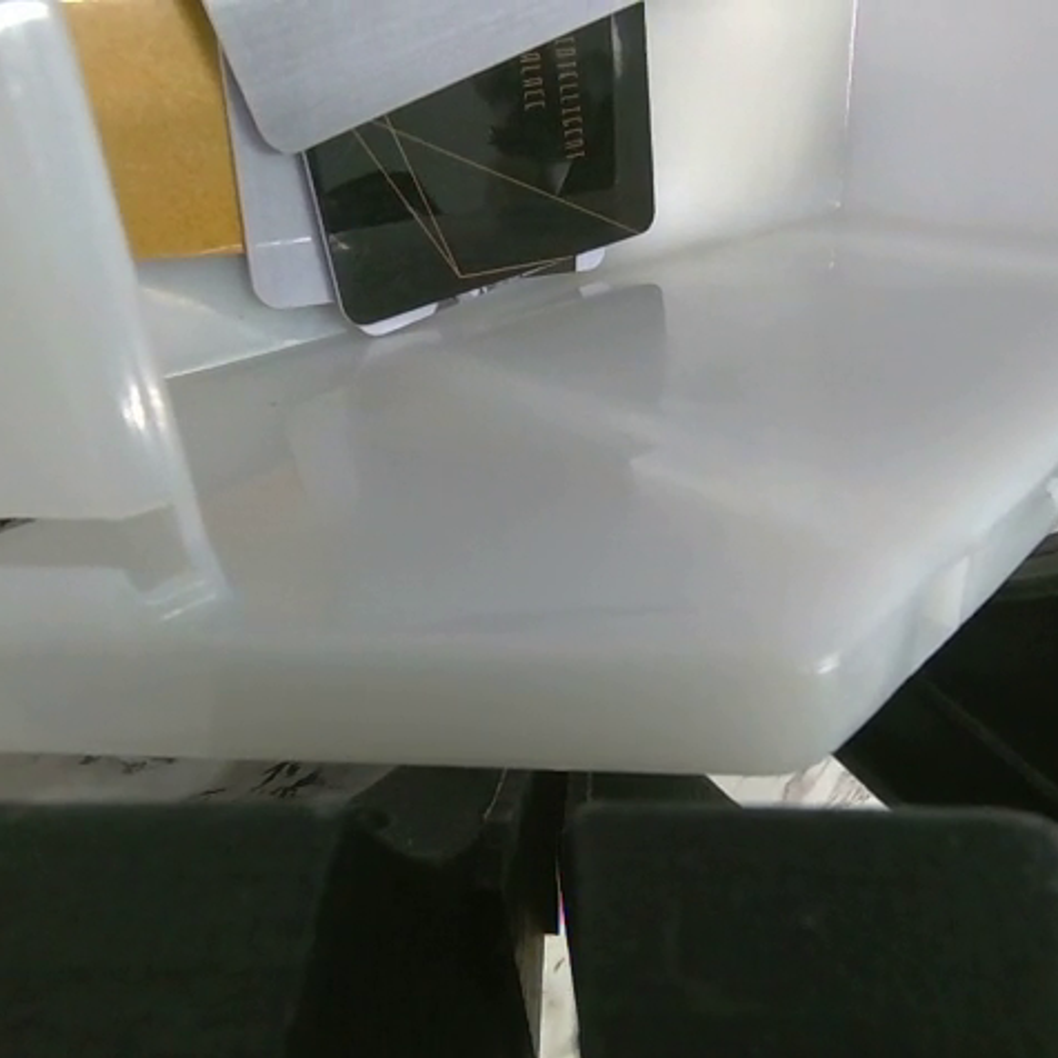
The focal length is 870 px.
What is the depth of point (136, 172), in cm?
8.3
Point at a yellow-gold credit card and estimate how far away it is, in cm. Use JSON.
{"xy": [147, 54], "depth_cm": 8.1}
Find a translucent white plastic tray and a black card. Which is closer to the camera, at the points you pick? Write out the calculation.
Translucent white plastic tray: pixel (652, 512), depth ≈ 6.4 cm
Black card: pixel (514, 172), depth ≈ 11.1 cm
Compare the depths: 6.4 < 11.1
Closer to the camera: translucent white plastic tray
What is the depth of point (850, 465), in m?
0.07
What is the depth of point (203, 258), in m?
0.09
